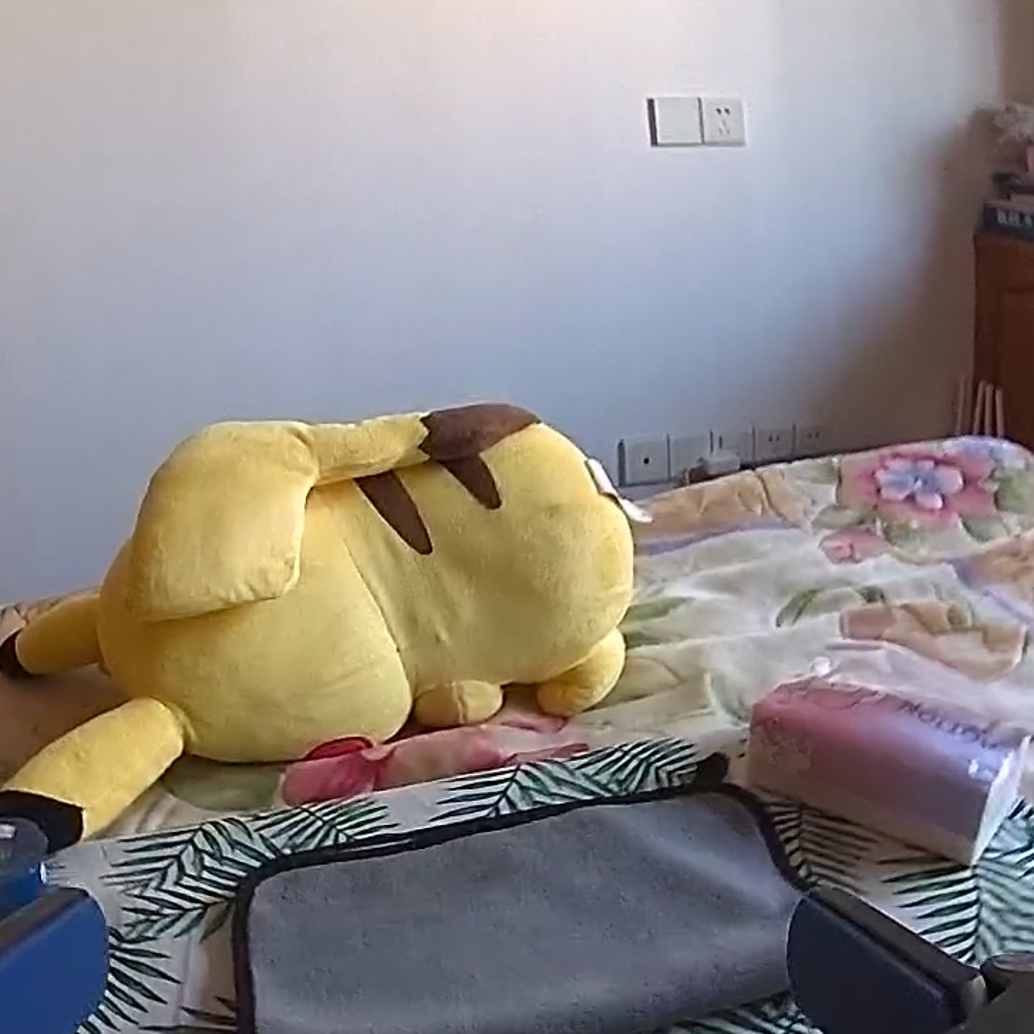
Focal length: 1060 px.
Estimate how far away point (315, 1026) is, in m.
0.44
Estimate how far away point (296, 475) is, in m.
0.68
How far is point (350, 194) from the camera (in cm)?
151.7
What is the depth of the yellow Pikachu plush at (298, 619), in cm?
70.9
